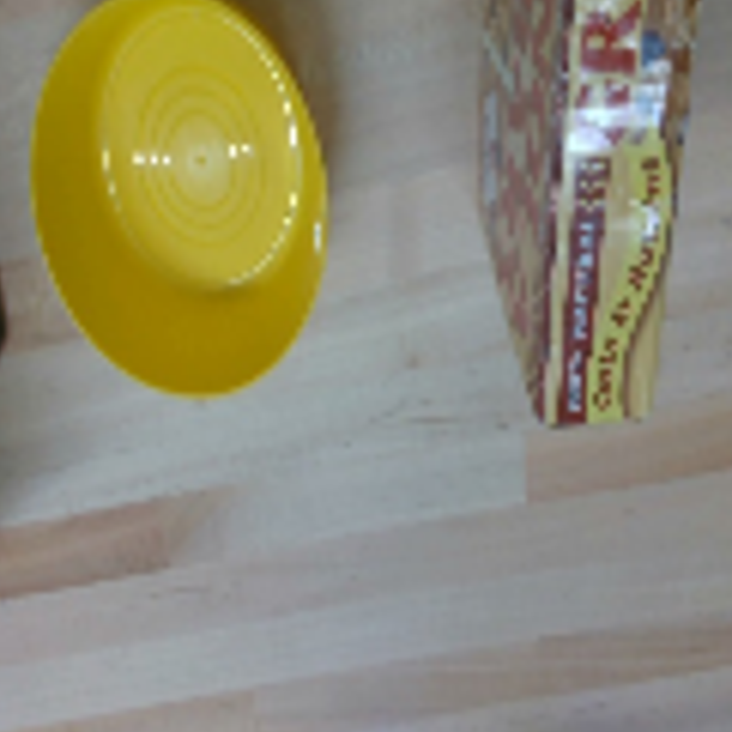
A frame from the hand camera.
The spot at pixel (710, 704) is at a depth of 17.4 in.
Between the spot at pixel (220, 565) and the yellow bowl near (178, 184), the distance is 6.3 in.
The yellow bowl near (178, 184) has a depth from the camera of 13.7 in.
The estimated depth of the spot at pixel (172, 480) from the camera is 15.5 in.
The distance from the camera to the spot at pixel (220, 565) is 16.2 in.
By my estimate, the spot at pixel (51, 130) is 12.6 in from the camera.
The spot at pixel (329, 353) sits 14.6 in from the camera.
